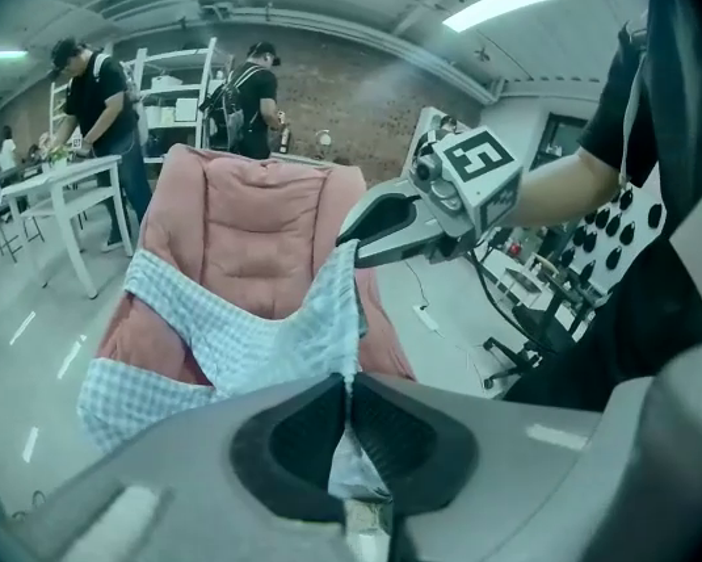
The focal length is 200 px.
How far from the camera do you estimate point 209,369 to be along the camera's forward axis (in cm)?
38.2

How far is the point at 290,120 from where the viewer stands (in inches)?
84.50

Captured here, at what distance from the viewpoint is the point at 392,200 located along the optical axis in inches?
8.60

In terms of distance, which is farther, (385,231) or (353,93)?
(353,93)

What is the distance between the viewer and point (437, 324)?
1.45 meters

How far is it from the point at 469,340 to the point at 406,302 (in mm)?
579

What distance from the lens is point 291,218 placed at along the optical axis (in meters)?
0.58

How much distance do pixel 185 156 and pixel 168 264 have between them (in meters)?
0.33

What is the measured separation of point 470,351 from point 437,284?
807 millimetres

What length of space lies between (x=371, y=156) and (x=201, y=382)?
3168 mm

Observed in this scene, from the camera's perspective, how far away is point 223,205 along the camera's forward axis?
491 mm

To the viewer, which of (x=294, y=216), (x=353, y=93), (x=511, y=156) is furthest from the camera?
(x=353, y=93)

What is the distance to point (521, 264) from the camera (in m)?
2.15

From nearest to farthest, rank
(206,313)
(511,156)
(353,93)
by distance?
(511,156)
(206,313)
(353,93)

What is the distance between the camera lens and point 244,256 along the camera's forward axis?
21.57 inches

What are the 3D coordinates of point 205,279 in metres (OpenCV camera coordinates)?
(-0.412, -0.004, 0.484)

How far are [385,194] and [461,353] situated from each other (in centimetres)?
140.5

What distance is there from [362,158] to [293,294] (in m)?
2.80

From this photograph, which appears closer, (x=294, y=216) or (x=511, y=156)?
(x=511, y=156)

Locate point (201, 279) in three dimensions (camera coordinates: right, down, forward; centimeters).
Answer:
(-42.3, -0.4, 47.9)

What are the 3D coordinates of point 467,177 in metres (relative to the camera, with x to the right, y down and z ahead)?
(0.111, -0.097, 0.160)

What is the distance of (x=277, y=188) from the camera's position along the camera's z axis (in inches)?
20.98

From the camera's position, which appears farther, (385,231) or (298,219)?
(298,219)
